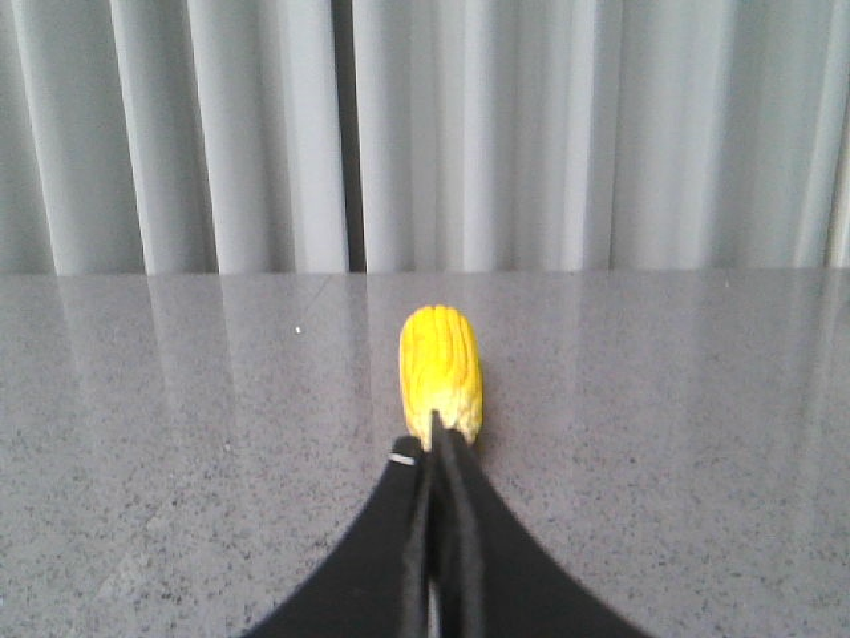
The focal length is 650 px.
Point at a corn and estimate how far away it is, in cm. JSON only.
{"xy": [438, 348], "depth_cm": 38.6}
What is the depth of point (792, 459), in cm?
34.6
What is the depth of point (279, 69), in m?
0.712
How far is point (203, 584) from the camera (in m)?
0.265
